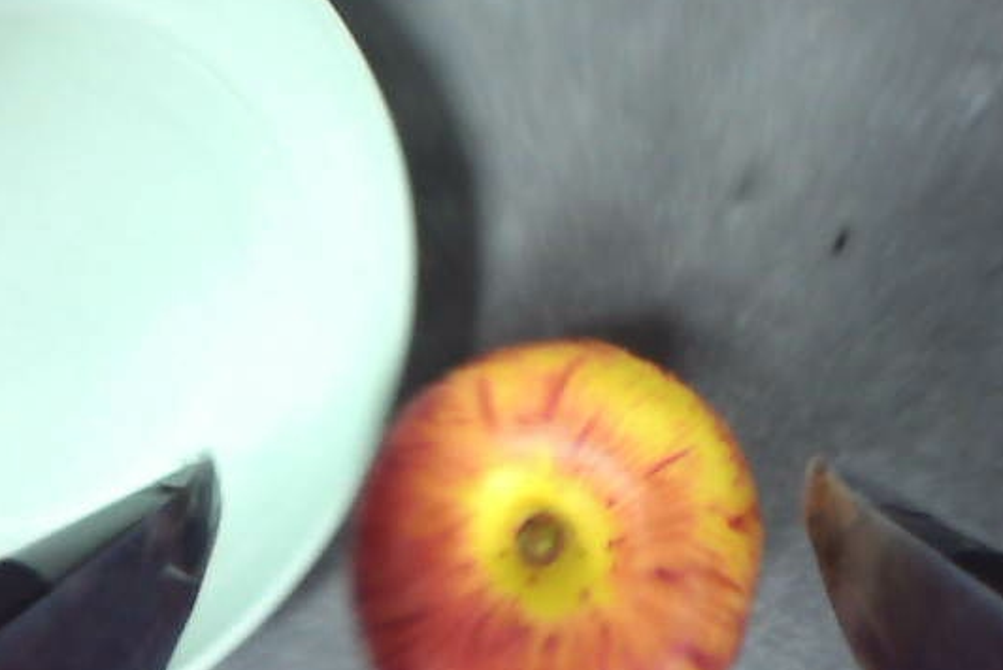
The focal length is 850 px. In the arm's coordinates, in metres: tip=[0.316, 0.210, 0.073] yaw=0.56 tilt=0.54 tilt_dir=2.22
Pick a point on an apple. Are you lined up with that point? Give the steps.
Apple: at (560, 536)
Going straight down, the gripper lands at: (517, 482)
Offset right in the picture: about 0.007 m
Offset up in the picture: about -0.008 m
Picture right, in the arm's axes = (cos(yaw), sin(yaw)) = (cos(0.56), sin(0.56)) = (0.847, 0.531)
Picture up, in the arm's axes = (-sin(yaw), cos(yaw)) = (-0.531, 0.847)
Move = offset right * picture right + offset up * picture up = 0.007 * (0.847, 0.531) + (-0.008) * (-0.531, 0.847) = (0.010, -0.003) m
New position = tip + move = (0.316, 0.210) + (0.010, -0.003) = (0.326, 0.207) m
Length of the move = sqrt(0.010^2 + (-0.003)^2) = 0.010 m
Lined up (within 0.02 m)? 0.010 < 0.02, so yes
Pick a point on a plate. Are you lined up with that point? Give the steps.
Plate: at (161, 244)
Going straight down, the gripper lands at: (517, 482)
Offset right in the picture: about -0.088 m
Offset up in the picture: about 0.054 m
Picture right, in the arm's axes = (cos(yaw), sin(yaw)) = (cos(0.56), sin(0.56)) = (0.847, 0.531)
Picture up, in the arm's axes = (-sin(yaw), cos(yaw)) = (-0.531, 0.847)
Move = offset right * picture right + offset up * picture up = -0.088 * (0.847, 0.531) + 0.054 * (-0.531, 0.847) = (-0.103, -0.001) m
New position = tip + move = (0.316, 0.210) + (-0.103, -0.001) = (0.213, 0.209) m
Length of the move = sqrt((-0.103)^2 + (-0.001)^2) = 0.103 m
Lined up (within 0.02 m)? 0.103 >= 0.02, so no
